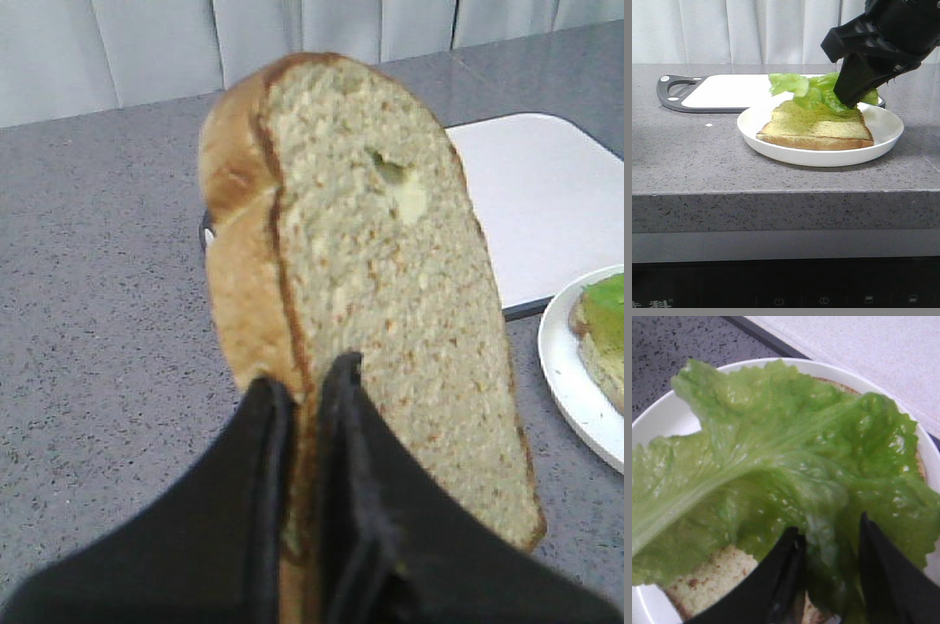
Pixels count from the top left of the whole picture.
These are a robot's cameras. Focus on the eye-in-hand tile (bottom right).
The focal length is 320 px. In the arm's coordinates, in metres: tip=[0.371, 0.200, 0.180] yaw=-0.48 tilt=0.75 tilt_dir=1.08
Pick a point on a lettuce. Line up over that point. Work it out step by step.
Lettuce: pixel (783, 450)
Where the gripper would land: (833, 549)
Error right in the picture ≈ -0.018 m
Error up in the picture ≈ 0.034 m
Picture right, in the arm's axes = (cos(yaw), sin(yaw)) = (cos(-0.48), sin(-0.48)) = (0.887, -0.462)
Picture up, in the arm's axes = (-sin(yaw), cos(yaw)) = (0.462, 0.887)
Move = error right · picture right + error up · picture up = -0.018 · (0.887, -0.462) + 0.034 · (0.462, 0.887) = (0.000, 0.038) m
New position = tip + move = (0.371, 0.200) + (0.000, 0.038) = (0.371, 0.238) m
Distance to move = √(0.000² + 0.038²) = 0.038 m
Lined up before the move (within 0.02 m)? 0.038 ≥ 0.02, so no
